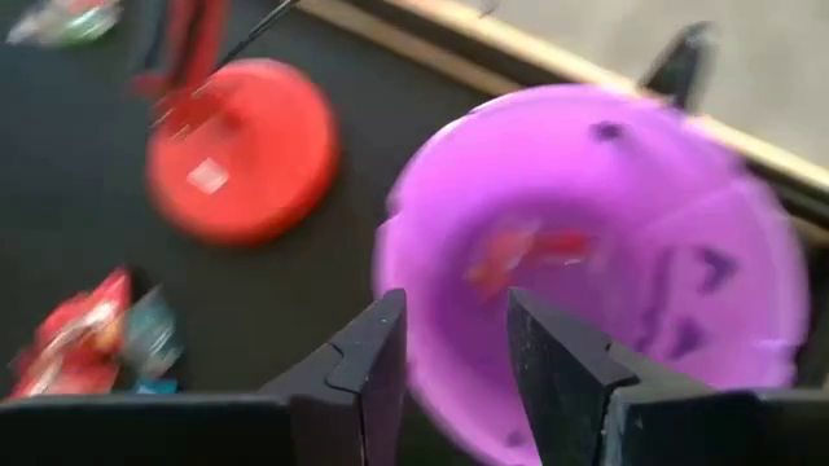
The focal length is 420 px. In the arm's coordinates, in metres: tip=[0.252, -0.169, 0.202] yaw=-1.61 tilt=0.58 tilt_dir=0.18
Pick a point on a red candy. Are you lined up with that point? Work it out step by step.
Red candy: at (518, 246)
Where the gripper would land: (475, 317)
Error right in the image ≈ 0.032 m
Error up in the image ≈ 0.051 m
Image right, in the arm's axes = (cos(yaw), sin(yaw)) = (cos(-1.61), sin(-1.61)) = (-0.039, -0.999)
Image up, in the arm's axes = (-sin(yaw), cos(yaw)) = (0.999, -0.039)
Move = error right × image right + error up × image up = 0.032 × (-0.039, -0.999) + 0.051 × (0.999, -0.039) = (0.050, -0.034) m
Target = tip + move = (0.252, -0.169) + (0.050, -0.034) = (0.302, -0.203) m
Distance to move = √(0.050² + (-0.034)²) = 0.060 m
Lined up (within 0.02 m)? 0.060 ≥ 0.02, so no
